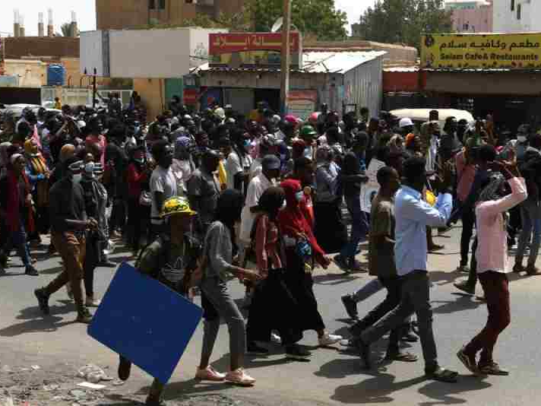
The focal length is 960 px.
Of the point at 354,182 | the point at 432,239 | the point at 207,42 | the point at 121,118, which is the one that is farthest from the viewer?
the point at 207,42

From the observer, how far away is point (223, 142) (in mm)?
12694

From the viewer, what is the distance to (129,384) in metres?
7.58

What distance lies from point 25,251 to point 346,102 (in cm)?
1894

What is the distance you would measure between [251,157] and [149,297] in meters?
7.53

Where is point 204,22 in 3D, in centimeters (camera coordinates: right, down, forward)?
(-474, -1302, 6924)

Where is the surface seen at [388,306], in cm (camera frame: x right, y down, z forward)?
(98, 86, 794)

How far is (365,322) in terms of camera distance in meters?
8.00

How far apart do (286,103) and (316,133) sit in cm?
759

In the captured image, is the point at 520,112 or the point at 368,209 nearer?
the point at 368,209

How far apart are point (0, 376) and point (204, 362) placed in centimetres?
174

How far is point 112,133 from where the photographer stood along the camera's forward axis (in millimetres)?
14026

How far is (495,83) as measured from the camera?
95.6 feet

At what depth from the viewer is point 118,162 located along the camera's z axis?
1321cm

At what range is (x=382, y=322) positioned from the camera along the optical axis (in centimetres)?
745

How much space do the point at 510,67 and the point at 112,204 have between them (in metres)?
17.2

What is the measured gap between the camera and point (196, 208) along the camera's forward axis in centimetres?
1025

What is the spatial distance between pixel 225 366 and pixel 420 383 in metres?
1.62

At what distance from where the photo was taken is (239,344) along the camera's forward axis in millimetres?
7191

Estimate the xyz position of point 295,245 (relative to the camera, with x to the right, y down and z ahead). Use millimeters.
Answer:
(219, 363, 8258)

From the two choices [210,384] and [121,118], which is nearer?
[210,384]

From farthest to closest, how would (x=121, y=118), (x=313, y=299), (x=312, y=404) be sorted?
1. (x=121, y=118)
2. (x=313, y=299)
3. (x=312, y=404)

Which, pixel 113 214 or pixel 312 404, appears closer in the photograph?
pixel 312 404
